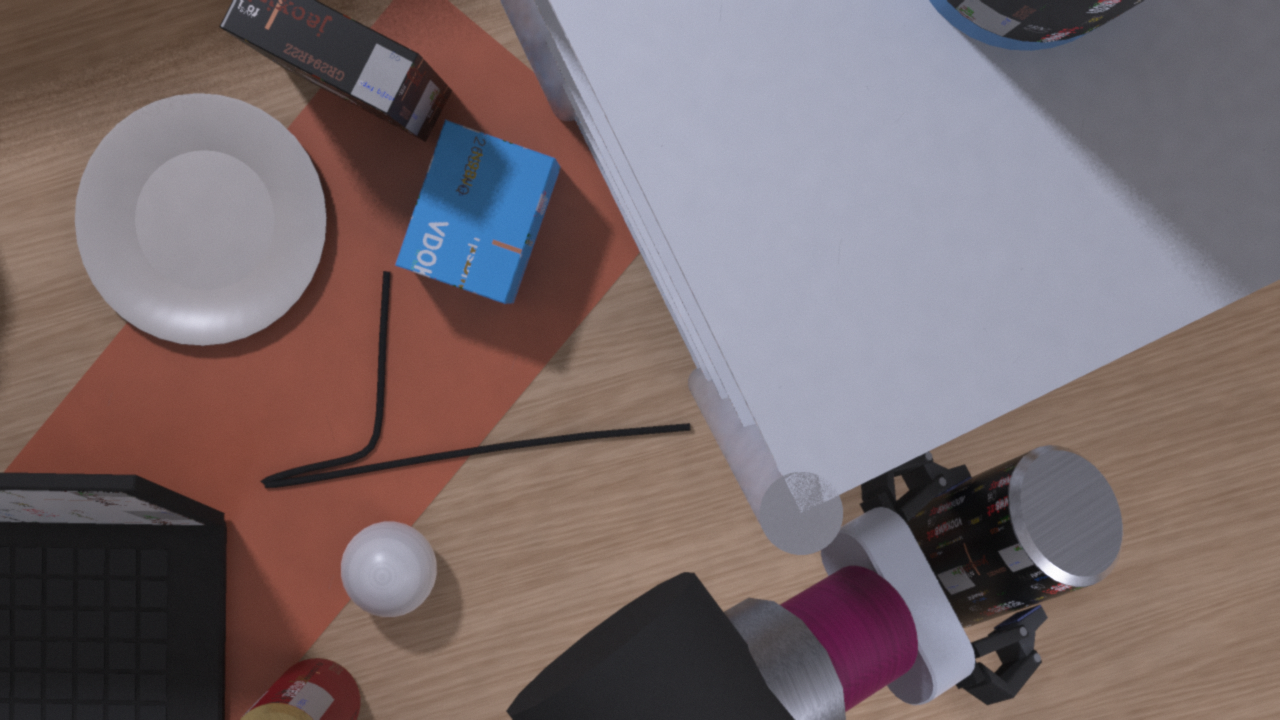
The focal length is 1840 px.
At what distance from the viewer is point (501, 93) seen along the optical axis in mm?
1116

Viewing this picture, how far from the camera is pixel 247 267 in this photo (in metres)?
1.116

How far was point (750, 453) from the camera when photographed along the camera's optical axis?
0.528 meters

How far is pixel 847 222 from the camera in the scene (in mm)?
439

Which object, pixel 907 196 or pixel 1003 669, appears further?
pixel 1003 669

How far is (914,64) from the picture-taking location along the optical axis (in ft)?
1.437

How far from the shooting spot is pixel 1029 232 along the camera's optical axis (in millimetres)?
439

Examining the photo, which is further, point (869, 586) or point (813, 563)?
point (813, 563)

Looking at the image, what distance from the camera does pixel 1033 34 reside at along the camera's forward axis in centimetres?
41.2

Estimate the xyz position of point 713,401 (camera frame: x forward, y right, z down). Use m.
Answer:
(0.795, 0.032, 0.018)

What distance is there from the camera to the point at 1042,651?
1.128 m

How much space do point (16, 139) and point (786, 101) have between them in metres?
0.799

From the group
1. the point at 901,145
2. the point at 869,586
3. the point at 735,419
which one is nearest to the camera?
the point at 901,145

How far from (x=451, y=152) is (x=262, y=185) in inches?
5.53

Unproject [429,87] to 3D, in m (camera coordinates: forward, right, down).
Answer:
(1.030, -0.118, -0.153)

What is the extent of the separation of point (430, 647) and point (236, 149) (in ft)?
1.066

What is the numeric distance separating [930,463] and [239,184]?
1.488 feet
